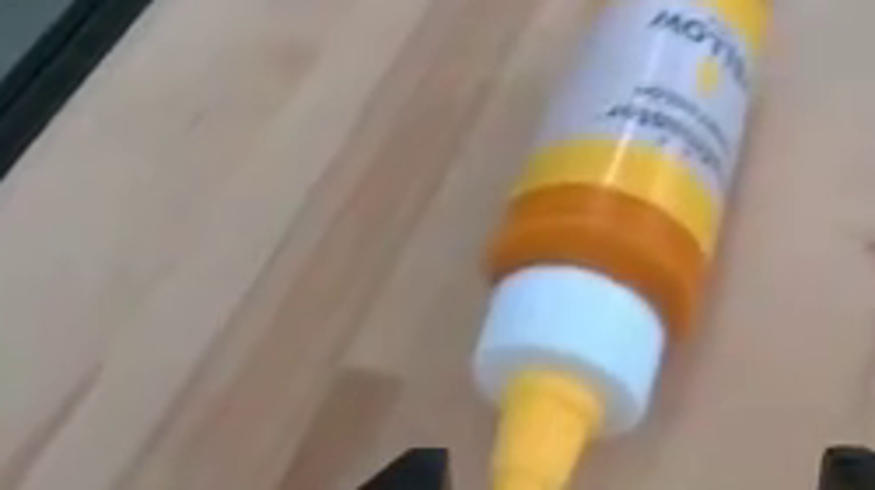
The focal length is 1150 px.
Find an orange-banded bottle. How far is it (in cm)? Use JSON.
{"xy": [600, 253], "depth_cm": 17.0}
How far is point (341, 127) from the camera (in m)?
0.24
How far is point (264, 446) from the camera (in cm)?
19.8
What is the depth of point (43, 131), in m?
0.26
